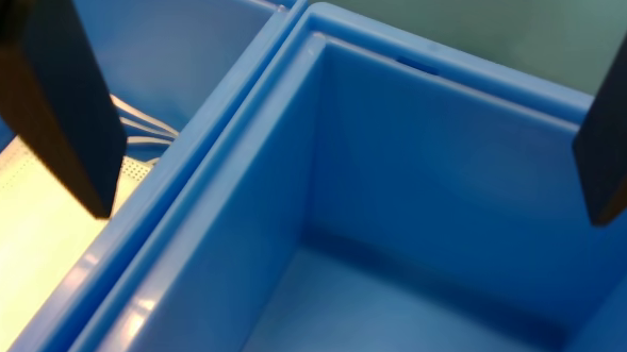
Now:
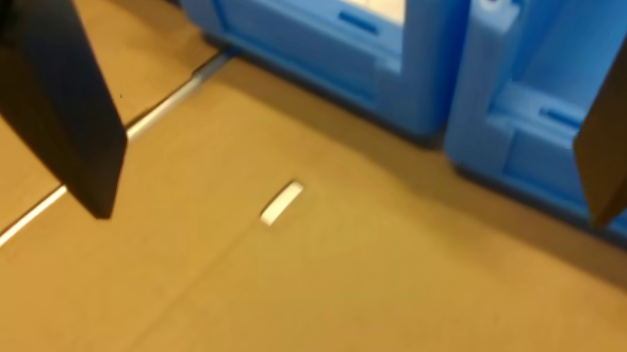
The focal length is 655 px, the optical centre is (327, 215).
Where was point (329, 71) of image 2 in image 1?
out of view
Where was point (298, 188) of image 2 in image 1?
out of view
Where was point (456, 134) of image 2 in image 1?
out of view
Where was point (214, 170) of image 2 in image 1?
out of view
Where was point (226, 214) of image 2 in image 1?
out of view
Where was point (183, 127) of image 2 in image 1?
out of view
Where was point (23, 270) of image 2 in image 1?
out of view
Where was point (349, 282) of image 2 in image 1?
out of view
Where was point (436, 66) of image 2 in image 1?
out of view
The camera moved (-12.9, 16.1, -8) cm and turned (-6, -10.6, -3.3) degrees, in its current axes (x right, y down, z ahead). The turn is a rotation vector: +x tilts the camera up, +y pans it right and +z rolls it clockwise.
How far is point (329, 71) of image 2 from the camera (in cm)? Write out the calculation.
Match in image 1: out of view, so can't triangulate
Depth by eye ≈ 30.6 cm
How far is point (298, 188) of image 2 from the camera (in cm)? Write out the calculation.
Match in image 1: out of view, so can't triangulate
Depth by eye ≈ 30.6 cm
